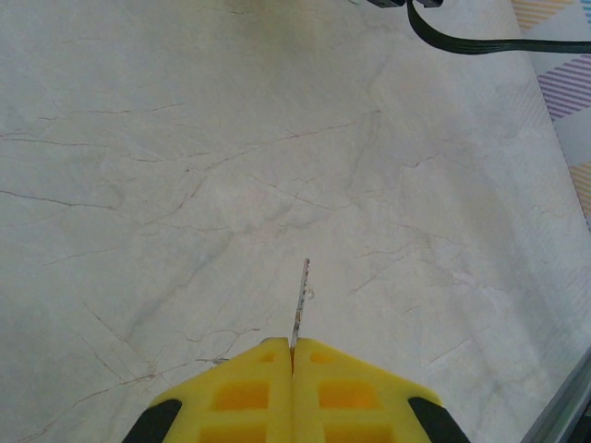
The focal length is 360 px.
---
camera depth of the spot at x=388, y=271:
24.0 centimetres.
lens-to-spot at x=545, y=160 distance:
51.3 centimetres.
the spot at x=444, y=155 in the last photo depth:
32.8 centimetres.
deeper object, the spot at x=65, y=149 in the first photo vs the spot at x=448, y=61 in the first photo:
The spot at x=448, y=61 in the first photo.
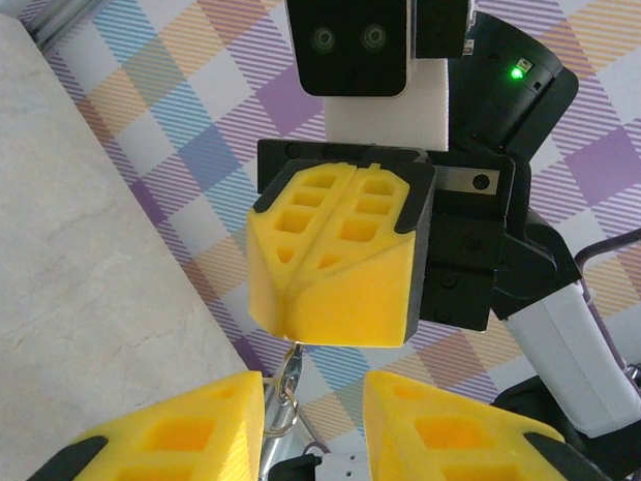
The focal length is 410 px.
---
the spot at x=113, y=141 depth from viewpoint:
72.9 centimetres.
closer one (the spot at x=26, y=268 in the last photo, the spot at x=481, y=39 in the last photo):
The spot at x=481, y=39 in the last photo.
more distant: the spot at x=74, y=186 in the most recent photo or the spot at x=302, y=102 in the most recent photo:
The spot at x=302, y=102 in the most recent photo.
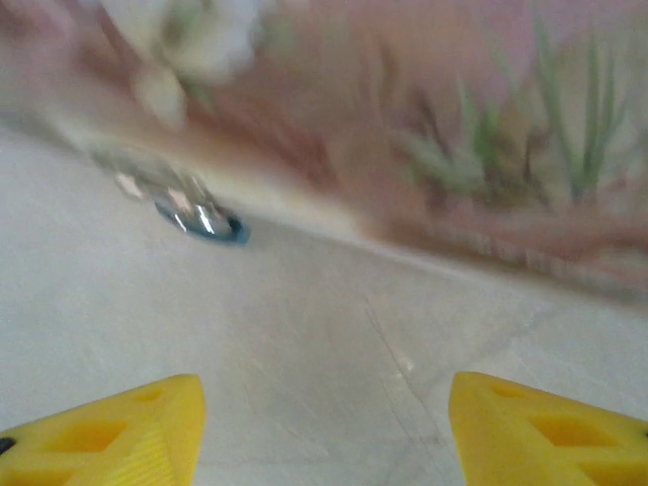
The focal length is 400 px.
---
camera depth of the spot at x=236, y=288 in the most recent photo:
14.7 centimetres.
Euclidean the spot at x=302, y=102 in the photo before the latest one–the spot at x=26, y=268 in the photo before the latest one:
45.7 centimetres.
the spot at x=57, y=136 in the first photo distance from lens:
13.9 centimetres.
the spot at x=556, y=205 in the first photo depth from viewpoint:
49.6 centimetres.
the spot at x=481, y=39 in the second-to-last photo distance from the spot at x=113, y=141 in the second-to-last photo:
69.7 centimetres.
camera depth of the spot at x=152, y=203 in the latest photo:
14.8 centimetres.
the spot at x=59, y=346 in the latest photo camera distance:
14.5 centimetres.
